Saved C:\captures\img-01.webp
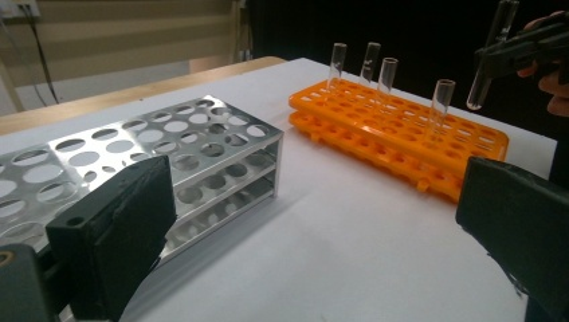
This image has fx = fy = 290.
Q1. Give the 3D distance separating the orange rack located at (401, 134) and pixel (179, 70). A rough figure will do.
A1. Around 90 in.

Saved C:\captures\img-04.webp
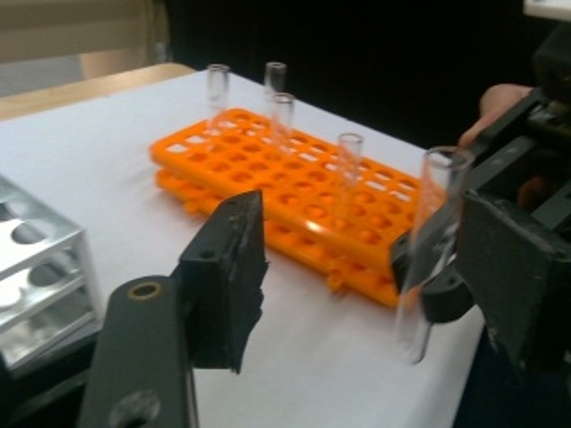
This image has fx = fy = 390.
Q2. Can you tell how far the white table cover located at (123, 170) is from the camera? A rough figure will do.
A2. I'd estimate 15 in.

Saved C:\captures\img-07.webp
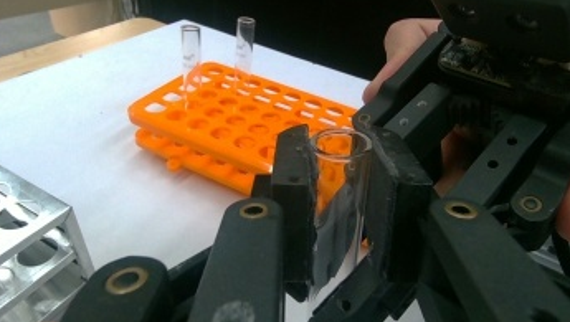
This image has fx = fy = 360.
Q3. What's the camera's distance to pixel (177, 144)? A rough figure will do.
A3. 13 in or so.

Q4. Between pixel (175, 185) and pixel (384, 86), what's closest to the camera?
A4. Pixel (384, 86), I think.

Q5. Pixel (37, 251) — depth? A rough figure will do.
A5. Its depth is about 7 in.

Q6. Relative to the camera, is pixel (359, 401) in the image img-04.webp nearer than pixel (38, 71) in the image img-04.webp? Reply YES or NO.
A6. YES

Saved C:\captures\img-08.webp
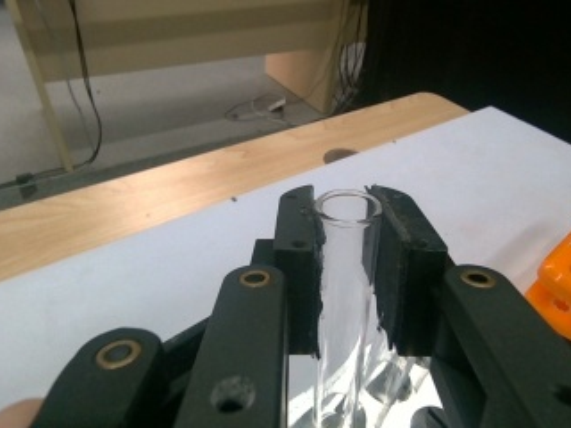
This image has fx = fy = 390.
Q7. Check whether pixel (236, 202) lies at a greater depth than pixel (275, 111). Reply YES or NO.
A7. NO

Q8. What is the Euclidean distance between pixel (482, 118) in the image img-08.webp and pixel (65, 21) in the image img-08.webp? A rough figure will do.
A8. It's about 48 in.

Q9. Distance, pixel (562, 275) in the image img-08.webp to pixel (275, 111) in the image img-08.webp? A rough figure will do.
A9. roughly 70 in

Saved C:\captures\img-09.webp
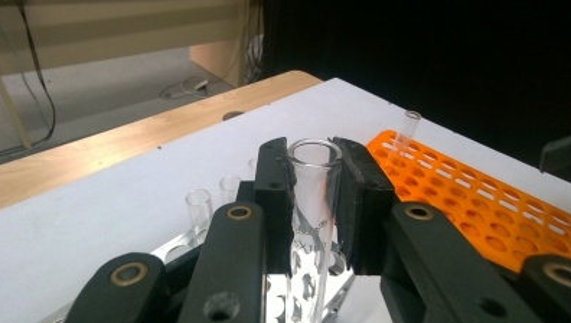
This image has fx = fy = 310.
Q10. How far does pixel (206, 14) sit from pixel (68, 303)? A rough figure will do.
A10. Approximately 66 in.

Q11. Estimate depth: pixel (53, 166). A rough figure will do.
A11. That's 15 in.

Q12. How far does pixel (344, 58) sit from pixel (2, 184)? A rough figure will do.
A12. Estimated: 49 in.

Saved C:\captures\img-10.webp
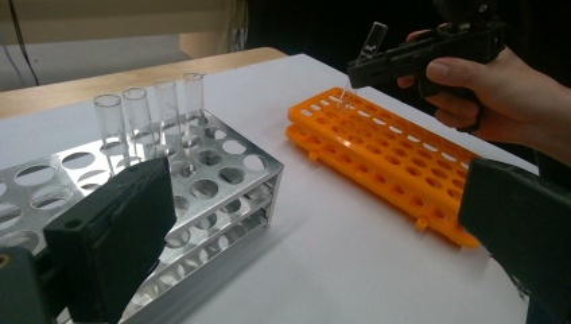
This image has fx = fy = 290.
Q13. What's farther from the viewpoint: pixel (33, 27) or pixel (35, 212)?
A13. That's pixel (33, 27).

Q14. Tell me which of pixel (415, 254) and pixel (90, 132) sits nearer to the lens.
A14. pixel (415, 254)

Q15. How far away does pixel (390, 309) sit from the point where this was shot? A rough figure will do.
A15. It's 9 in away.

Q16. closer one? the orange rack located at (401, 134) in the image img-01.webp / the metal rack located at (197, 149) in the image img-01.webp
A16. The metal rack, it seems.

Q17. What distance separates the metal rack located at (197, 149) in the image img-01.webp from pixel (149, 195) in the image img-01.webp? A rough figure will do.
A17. About 6 in, straight-line.

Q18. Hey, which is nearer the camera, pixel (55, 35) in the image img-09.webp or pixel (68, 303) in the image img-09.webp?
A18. Pixel (68, 303) in the image img-09.webp is the nearer one.

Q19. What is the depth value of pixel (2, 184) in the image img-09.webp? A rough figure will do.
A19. It's about 13 in away.

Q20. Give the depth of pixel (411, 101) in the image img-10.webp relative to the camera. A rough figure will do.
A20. 45 in.

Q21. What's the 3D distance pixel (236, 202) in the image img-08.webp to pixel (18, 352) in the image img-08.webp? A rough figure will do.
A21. 7 in

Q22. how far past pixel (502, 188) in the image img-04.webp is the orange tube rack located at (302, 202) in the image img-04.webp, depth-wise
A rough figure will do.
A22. 5 in behind.

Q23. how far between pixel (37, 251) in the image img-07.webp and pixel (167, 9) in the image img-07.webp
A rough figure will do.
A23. I get 55 in.

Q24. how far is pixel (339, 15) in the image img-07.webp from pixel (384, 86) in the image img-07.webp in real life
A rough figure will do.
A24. Best guess: 41 in.

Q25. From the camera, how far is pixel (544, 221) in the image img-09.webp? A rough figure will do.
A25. Approximately 12 in.

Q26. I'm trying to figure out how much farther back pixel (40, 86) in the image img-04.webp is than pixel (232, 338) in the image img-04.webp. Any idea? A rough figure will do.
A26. By about 77 in.

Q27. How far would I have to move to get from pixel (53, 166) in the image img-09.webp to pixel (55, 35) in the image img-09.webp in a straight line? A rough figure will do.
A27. The distance is about 46 in.

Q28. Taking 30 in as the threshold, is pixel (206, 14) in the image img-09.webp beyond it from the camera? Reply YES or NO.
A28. YES

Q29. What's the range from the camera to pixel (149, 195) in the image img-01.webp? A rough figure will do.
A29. I'd say 3 in.

